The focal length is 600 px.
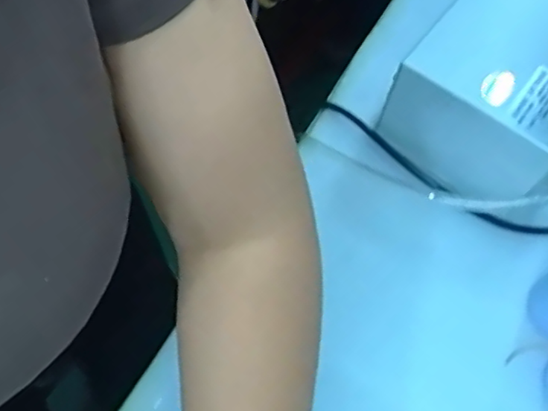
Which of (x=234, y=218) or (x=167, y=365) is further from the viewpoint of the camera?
(x=167, y=365)

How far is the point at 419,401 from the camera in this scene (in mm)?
428

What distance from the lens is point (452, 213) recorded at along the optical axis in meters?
0.468

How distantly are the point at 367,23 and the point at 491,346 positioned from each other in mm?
315

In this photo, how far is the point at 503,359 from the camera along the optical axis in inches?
17.28

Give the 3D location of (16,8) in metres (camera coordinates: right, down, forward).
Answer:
(-0.063, -0.048, 0.139)

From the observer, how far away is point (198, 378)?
27.1cm

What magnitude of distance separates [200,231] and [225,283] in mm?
28

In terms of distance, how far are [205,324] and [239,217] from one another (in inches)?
2.27

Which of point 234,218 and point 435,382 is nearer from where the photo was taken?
point 234,218

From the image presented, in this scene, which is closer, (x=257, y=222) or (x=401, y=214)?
(x=257, y=222)

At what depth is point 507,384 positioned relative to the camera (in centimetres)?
43.1

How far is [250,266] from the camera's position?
0.249 m

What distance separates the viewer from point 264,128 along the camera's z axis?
0.234 m

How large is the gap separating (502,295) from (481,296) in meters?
0.015

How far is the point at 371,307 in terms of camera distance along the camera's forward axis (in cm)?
45.1

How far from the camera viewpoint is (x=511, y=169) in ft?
1.439

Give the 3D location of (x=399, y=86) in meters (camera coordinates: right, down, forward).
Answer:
(0.095, -0.091, 0.451)

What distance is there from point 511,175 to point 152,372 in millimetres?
294

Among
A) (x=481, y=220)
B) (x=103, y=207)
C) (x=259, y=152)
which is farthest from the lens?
(x=481, y=220)

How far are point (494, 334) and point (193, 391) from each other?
260 millimetres

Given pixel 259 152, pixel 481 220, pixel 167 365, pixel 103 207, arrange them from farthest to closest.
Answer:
1. pixel 481 220
2. pixel 167 365
3. pixel 259 152
4. pixel 103 207

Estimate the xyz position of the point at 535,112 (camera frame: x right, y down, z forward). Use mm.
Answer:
(181, -65, 416)
